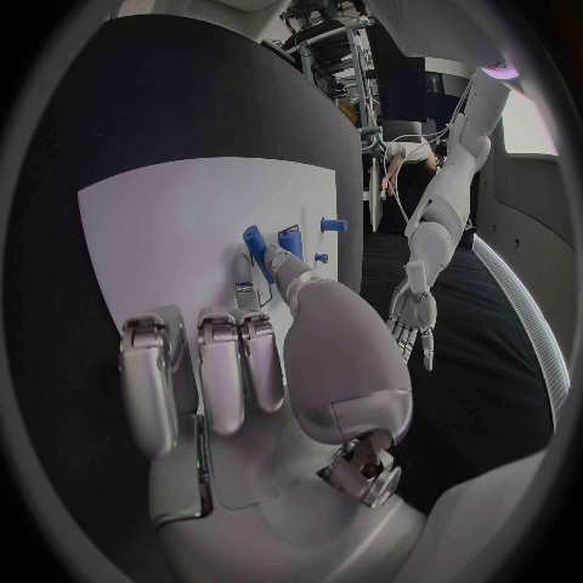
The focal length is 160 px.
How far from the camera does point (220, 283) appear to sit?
13.4 cm

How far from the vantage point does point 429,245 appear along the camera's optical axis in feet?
0.760

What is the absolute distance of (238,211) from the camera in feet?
0.457

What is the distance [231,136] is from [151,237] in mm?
100

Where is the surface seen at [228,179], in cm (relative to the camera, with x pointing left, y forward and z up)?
(5.1, 12.6, 7.9)

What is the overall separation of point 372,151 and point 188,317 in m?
1.769

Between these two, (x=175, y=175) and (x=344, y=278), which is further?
(x=344, y=278)

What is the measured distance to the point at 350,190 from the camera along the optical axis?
43.7 centimetres

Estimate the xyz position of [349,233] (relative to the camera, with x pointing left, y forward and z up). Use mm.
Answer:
(-188, 461, 139)

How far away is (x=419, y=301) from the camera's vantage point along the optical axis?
0.951ft

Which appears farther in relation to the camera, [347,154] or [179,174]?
[347,154]

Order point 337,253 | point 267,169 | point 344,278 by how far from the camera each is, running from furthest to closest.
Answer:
point 344,278
point 337,253
point 267,169

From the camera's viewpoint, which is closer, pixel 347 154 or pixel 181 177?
pixel 181 177

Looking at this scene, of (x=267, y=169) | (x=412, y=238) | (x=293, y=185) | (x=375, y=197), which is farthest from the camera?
(x=375, y=197)

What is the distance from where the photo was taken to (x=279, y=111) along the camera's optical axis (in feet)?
0.528

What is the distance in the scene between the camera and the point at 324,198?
0.920 feet

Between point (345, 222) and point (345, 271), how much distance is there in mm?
240

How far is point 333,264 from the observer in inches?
14.09

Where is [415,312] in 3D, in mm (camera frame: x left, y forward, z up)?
(-291, 299, -39)

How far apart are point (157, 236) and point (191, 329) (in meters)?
0.063

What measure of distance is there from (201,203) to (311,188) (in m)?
0.184

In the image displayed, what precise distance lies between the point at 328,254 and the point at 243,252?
0.215 m

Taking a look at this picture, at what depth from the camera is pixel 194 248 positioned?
111mm
